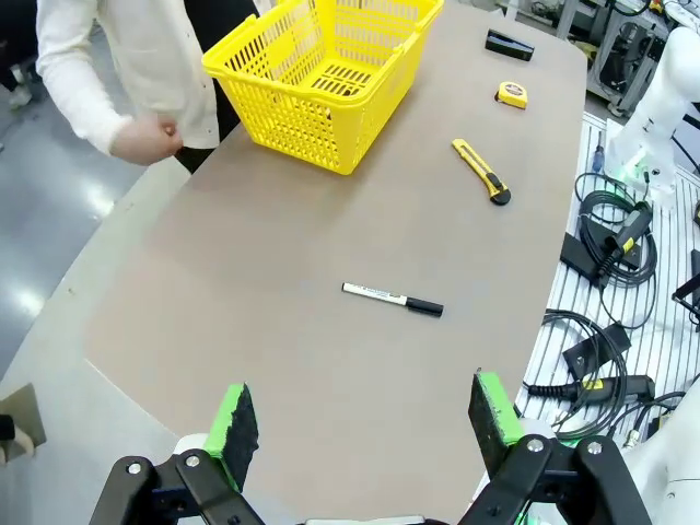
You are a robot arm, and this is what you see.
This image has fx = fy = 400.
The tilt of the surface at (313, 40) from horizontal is 83 degrees.
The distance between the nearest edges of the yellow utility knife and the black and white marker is 7.9 in.
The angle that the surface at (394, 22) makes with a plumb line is 13 degrees.
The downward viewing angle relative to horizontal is 63 degrees.
